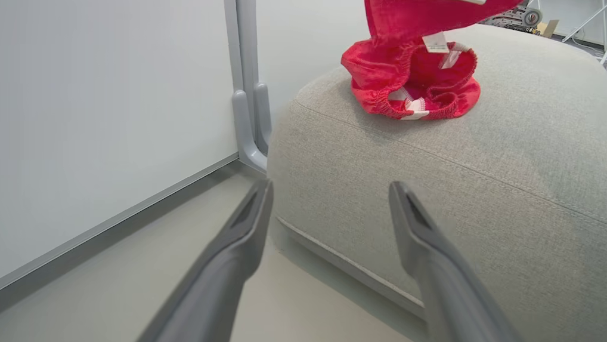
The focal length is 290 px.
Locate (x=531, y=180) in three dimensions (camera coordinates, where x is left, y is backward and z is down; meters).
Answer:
(-0.230, -0.278, 0.010)

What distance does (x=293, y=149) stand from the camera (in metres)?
0.42

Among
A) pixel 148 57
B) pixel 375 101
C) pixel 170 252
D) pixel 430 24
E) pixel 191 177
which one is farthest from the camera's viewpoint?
pixel 191 177

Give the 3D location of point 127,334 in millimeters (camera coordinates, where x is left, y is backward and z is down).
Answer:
(252, -421, 234)

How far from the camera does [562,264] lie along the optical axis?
0.26 m

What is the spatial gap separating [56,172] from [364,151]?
43.4 cm

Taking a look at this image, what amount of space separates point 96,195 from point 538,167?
61.7 centimetres

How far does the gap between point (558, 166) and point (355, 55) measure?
0.25 metres

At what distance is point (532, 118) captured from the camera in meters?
0.33

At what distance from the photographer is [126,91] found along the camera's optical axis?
462mm

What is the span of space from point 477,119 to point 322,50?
54.7cm

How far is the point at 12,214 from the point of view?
0.41 meters

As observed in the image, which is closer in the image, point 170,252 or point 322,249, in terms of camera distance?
point 322,249

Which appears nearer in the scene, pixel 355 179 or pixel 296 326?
pixel 355 179

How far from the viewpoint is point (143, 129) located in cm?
50.8

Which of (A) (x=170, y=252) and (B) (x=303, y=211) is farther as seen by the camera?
(A) (x=170, y=252)

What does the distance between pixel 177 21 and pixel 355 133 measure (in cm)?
34.9

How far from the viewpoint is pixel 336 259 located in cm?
44.9

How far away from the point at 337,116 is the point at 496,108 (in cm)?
19.5

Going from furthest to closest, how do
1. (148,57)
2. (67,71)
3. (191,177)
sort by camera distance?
(191,177) → (148,57) → (67,71)

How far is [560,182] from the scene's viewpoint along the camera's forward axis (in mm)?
269

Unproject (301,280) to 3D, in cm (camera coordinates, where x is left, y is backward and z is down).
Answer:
(0.3, -51.6, 19.4)

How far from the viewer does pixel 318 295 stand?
19.40 inches
